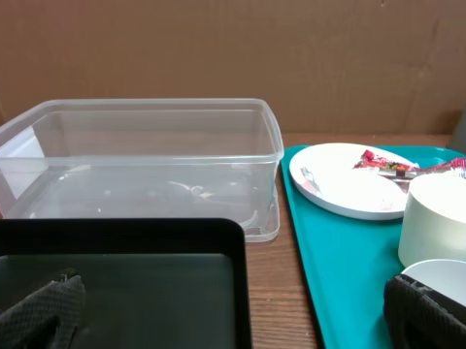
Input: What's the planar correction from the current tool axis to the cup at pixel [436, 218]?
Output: 0.17 m right and 0.07 m down
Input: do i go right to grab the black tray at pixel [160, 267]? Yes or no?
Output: no
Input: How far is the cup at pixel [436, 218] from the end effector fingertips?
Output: 0.23 m
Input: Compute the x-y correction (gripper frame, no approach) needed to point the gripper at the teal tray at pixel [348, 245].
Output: 0.12 m right and 0.15 m down
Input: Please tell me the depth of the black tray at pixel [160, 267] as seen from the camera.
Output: 0.31 m
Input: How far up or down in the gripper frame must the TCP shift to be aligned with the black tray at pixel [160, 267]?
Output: 0.15 m down
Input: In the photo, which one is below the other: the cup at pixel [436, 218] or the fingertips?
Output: the fingertips
